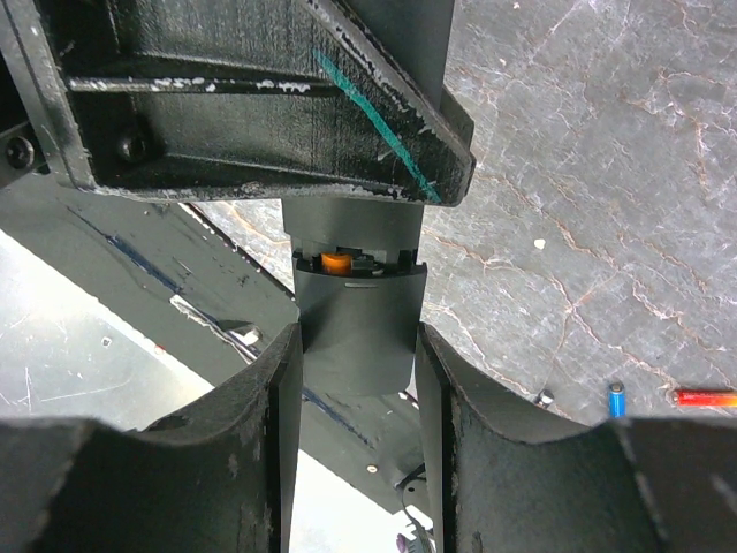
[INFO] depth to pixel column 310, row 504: 43 centimeters
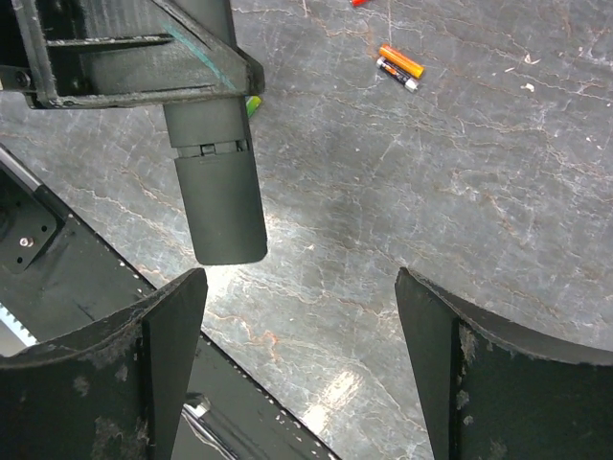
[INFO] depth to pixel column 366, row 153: 34 centimeters
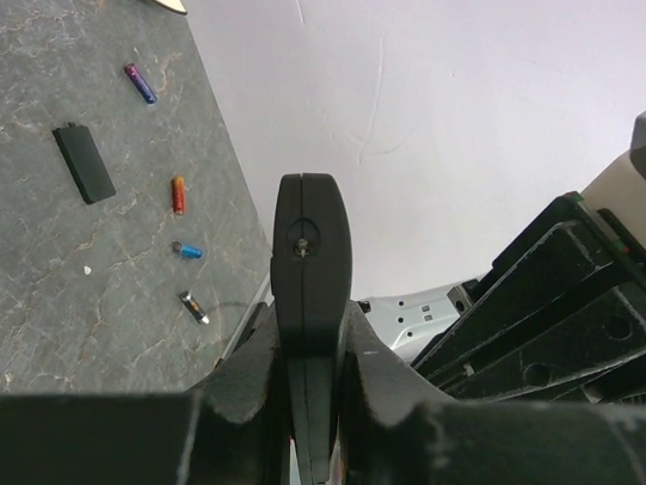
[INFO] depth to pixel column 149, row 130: 48 centimeters
